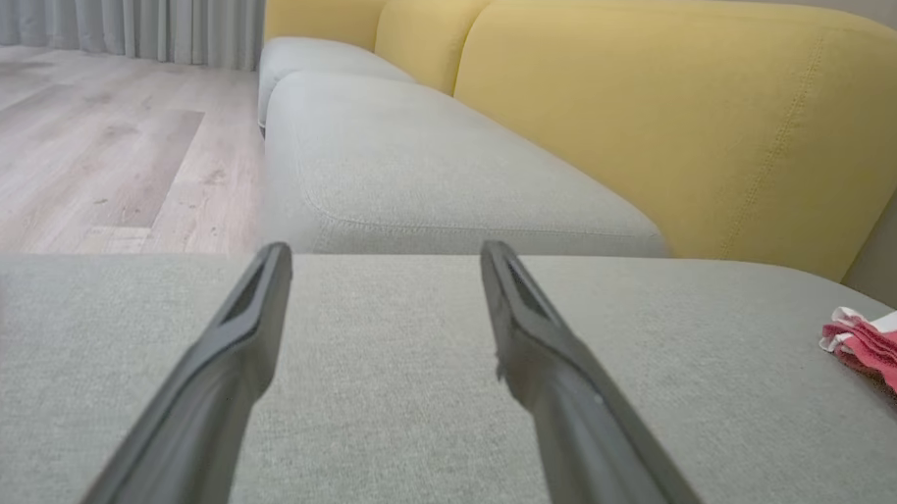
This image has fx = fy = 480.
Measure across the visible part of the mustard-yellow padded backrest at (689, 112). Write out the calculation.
True span: about 41.8 cm
Opposite edges: (670, 246), (706, 1)
Apparent span = sqrt((706 - 670)^2 + (246 - 1)^2) = 248 px
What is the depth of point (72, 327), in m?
0.267
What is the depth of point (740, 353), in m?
0.336
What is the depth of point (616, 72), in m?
0.901
